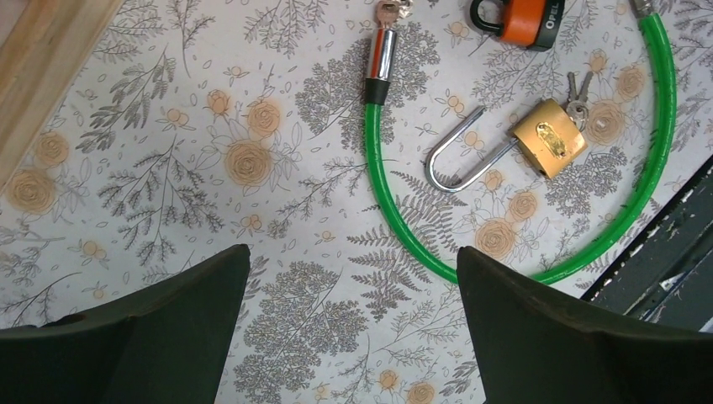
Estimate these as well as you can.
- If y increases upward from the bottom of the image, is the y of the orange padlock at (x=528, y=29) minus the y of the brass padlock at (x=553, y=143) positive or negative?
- positive
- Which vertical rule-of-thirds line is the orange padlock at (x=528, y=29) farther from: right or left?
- left
